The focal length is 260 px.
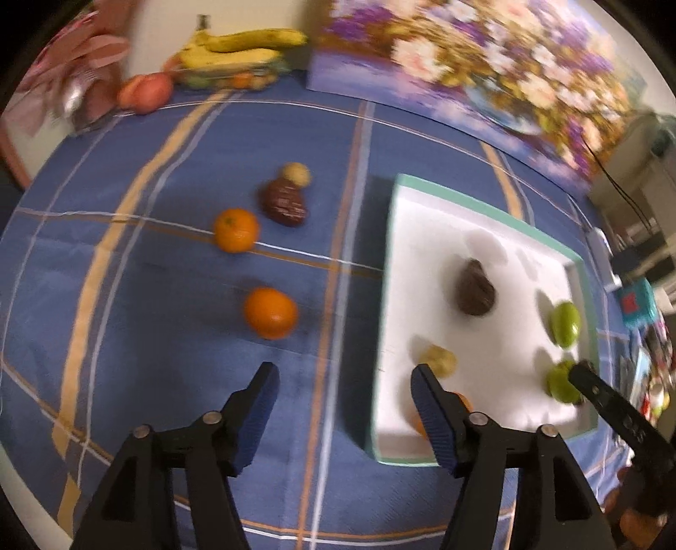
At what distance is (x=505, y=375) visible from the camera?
0.192 meters

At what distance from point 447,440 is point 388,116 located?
379 millimetres

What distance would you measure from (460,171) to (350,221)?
0.176 metres

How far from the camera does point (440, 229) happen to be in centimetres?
23.2

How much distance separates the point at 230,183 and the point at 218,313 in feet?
0.417

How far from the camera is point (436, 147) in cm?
28.4

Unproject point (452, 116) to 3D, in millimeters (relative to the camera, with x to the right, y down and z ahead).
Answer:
(174, -284, 307)

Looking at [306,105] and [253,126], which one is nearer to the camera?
[253,126]

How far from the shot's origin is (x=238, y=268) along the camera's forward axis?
18.7 centimetres

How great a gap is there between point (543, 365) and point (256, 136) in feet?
1.308

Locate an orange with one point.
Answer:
(462, 400)

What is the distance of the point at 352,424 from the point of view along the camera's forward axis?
6.40 inches

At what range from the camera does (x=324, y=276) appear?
0.197m

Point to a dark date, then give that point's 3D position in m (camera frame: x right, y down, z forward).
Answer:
(284, 202), at (-0.045, -0.074, 0.189)

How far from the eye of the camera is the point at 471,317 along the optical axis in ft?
0.672

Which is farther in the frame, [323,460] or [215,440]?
[323,460]

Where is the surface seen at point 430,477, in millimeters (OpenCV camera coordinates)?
(67, 137, 154)

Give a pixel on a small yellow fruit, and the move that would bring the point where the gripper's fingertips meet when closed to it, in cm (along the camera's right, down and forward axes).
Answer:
(296, 173), offset (-3.9, -14.3, 7.6)

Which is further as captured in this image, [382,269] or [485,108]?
[485,108]

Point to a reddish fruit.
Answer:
(145, 91)

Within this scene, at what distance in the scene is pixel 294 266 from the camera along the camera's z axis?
19.5 centimetres
